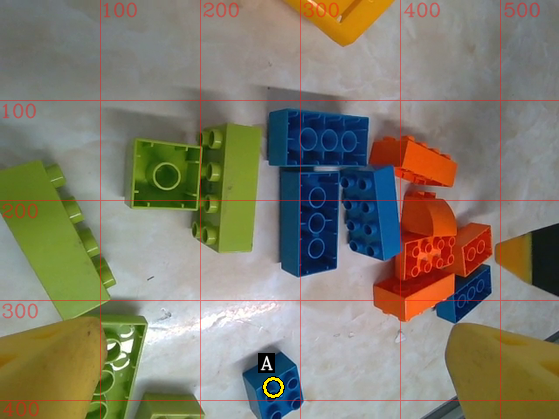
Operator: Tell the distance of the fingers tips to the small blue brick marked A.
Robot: ~14.5 cm
